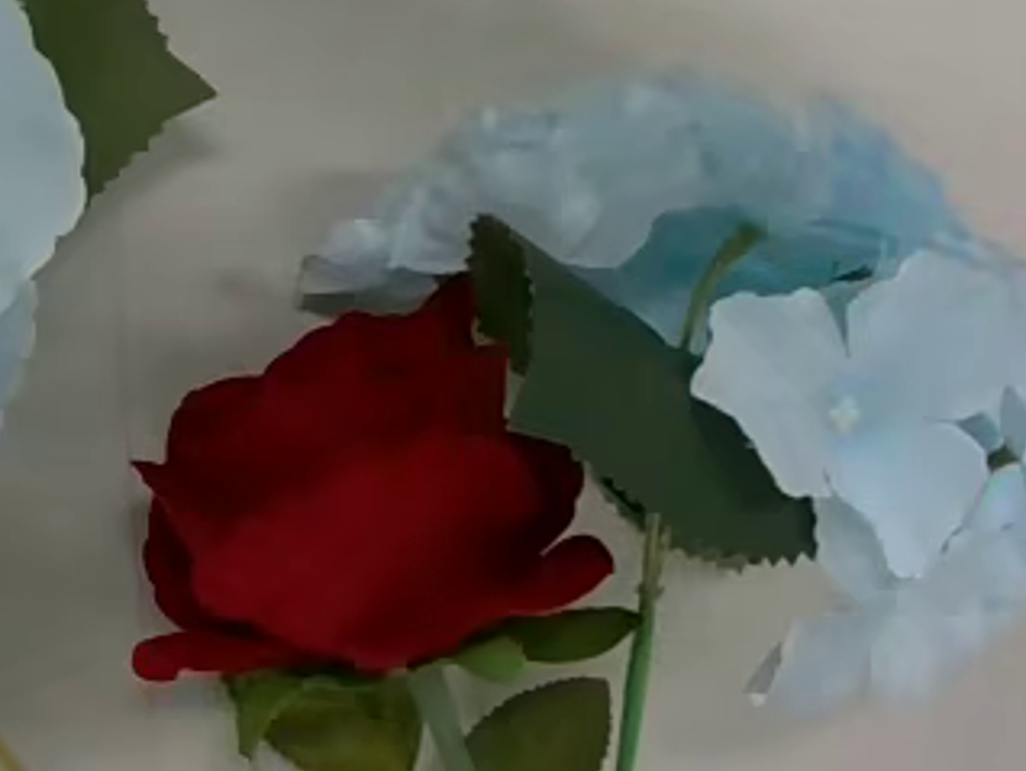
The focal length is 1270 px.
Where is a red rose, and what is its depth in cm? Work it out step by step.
Location: (362, 488)
Opposite edges: (284, 354), (392, 668)
Apparent size = √((392 − 284)² + (668 − 354)²) = 332 px
True size ≈ 5.9 cm
Depth = focal length × true size / apparent size = 1270 × 5.9 / 332 = 22.6 cm
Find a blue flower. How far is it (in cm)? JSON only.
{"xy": [885, 411], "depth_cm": 22.5}
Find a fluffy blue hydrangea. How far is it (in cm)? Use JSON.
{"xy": [943, 440], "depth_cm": 22.4}
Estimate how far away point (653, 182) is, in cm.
24.0
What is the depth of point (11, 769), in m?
0.244
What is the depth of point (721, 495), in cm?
20.7
